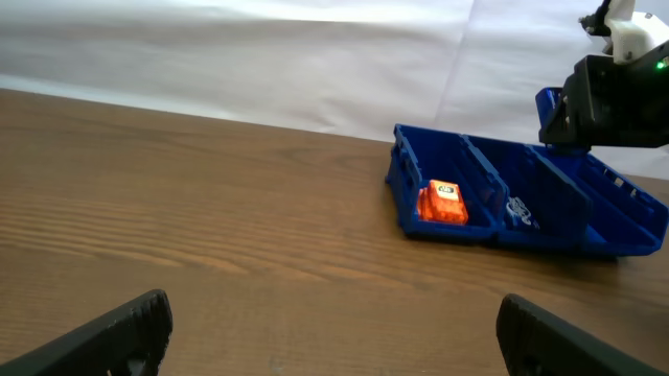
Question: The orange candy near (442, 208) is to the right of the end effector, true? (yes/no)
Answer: Yes

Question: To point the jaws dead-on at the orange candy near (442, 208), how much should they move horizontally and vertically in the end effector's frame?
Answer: 11.3 centimeters to the right, 11.7 centimeters down

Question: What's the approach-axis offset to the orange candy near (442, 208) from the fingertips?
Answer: 27.0 centimeters

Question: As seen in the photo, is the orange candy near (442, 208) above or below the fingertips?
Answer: Above

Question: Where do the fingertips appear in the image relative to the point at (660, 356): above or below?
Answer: Above

